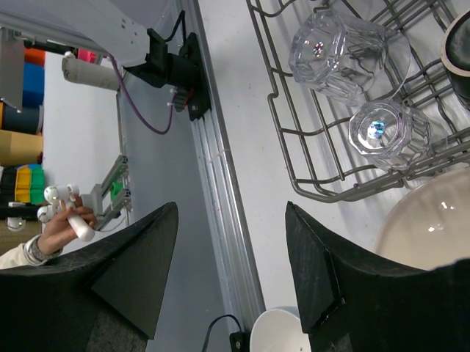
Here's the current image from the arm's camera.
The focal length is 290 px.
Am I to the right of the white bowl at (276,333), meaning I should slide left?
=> no
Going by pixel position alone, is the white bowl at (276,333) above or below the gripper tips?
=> below
